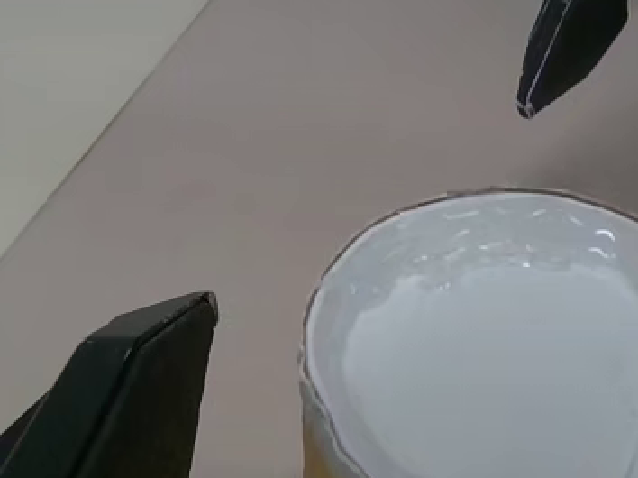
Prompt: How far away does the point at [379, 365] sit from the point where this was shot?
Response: 8.2 cm.

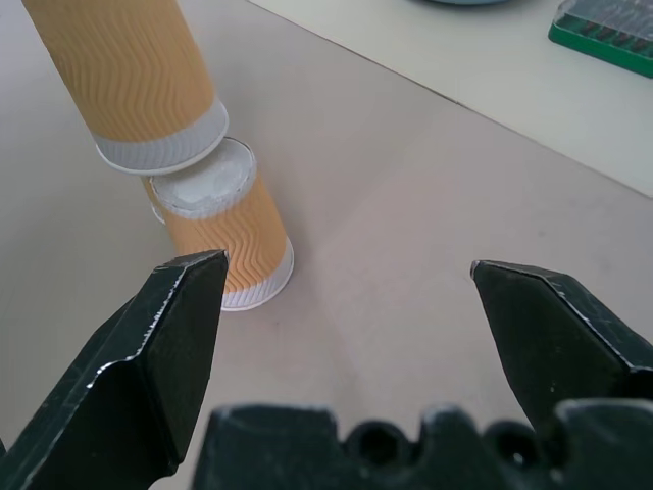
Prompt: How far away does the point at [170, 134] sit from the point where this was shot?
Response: 17.2 cm.

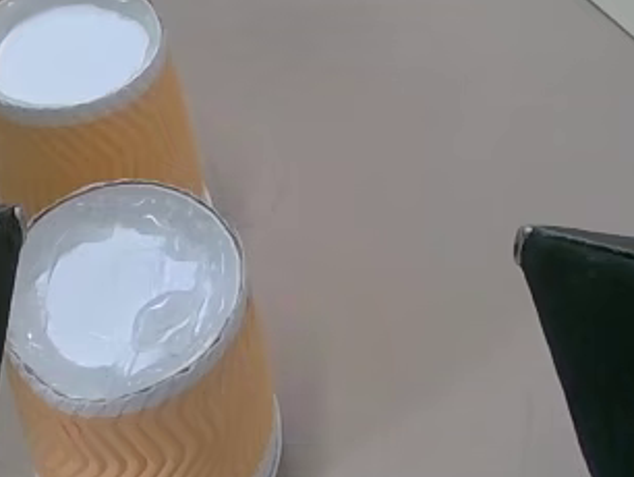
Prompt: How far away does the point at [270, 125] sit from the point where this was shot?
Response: 30.4 cm.

